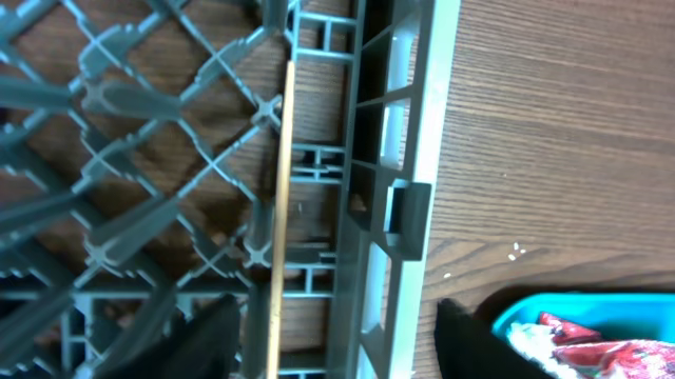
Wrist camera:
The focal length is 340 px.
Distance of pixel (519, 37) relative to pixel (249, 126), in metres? 0.190 m.
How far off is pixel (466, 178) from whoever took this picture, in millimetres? 240 mm.
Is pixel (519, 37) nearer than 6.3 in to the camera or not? No.
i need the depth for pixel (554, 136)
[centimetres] 24.8 cm.
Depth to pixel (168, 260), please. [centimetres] 20.7 cm.
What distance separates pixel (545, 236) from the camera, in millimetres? 259 mm.
